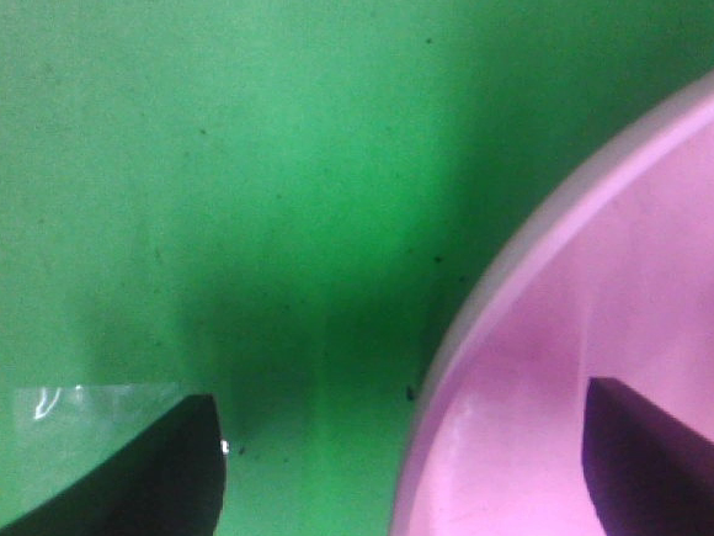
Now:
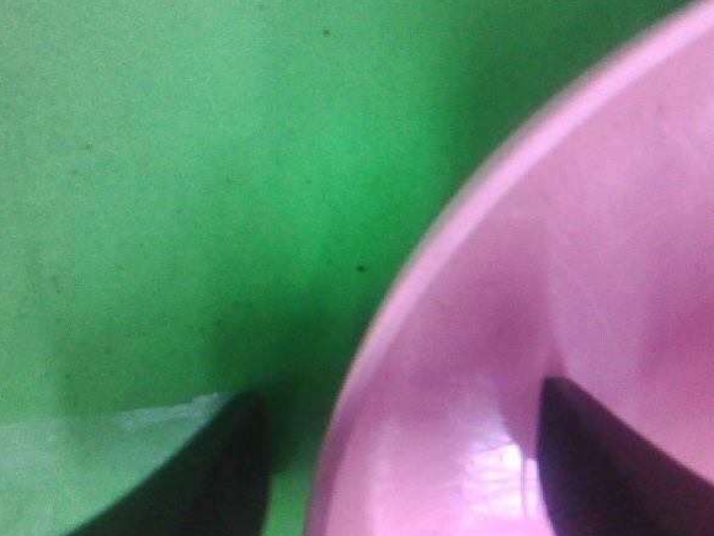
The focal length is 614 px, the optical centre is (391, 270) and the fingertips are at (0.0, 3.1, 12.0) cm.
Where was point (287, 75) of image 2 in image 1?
[392, 77]
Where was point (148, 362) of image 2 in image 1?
[236, 334]
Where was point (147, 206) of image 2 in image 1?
[250, 189]
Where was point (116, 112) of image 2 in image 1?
[231, 101]
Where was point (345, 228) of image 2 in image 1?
[427, 221]
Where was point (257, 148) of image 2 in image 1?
[356, 143]
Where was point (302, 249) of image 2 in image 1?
[386, 238]
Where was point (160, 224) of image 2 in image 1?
[260, 207]
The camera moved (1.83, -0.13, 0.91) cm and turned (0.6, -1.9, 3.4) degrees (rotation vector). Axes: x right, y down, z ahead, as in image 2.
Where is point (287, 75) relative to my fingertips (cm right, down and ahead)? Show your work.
Same point in image 1: (392, 77)
Lens distortion: small
Without the rotation = (392, 77) rotated by (-0.6, 1.9, -3.4) degrees = (401, 84)
Shift in x = 401 - 287 = 114 px
Pixels from centre = 401 - 391 = 10 px
Depth = (focal length * move right - pixels from centre * move ahead) / shift = (614 * 1.83 - 10 * 0.91) / 114 = (1123.62 - 9.1) / 114 = 1114.52 / 114 = 9.8 cm
Right of the camera = (x - centre x) * depth / focal length = (287 - 391) * 9.8 / 614 = -1.7 cm
Down from the camera = (y - centre y) * depth / focal length = (75 - 270) * 9.8 / 614 = -3.1 cm
Offset = (right, down, depth) - fingertips = (-1.7, -3.1, 9.8) - (0.0, 3.1, 12.0) = (-1.7, -6.2, -2.2) cm
Would closing now pinch that exact spot? no
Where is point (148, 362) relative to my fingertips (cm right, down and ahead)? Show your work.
Same point in image 1: (236, 334)
Lens distortion: small
Without the rotation = (236, 334) rotated by (-0.6, 1.9, -3.4) degrees = (262, 348)
Shift in x = 262 - 148 = 114 px
Pixels from centre = 262 - 391 = -129 px
Depth = (focal length * move right - pixels from centre * move ahead) / shift = (614 * 1.83 - (-129) * 0.91) / 114 = (1123.62 - (-117.39)) / 114 = 1241.01 / 114 = 10.9 cm
Right of the camera = (x - centre x) * depth / focal length = (148 - 391) * 10.9 / 614 = -4.3 cm
Down from the camera = (y - centre y) * depth / focal length = (362 - 270) * 10.9 / 614 = 1.6 cm
Offset = (right, down, depth) - fingertips = (-4.3, 1.6, 10.9) - (0.0, 3.1, 12.0) = (-4.3, -1.5, -1.1) cm
Would closing now pinch that exact spot? maybe
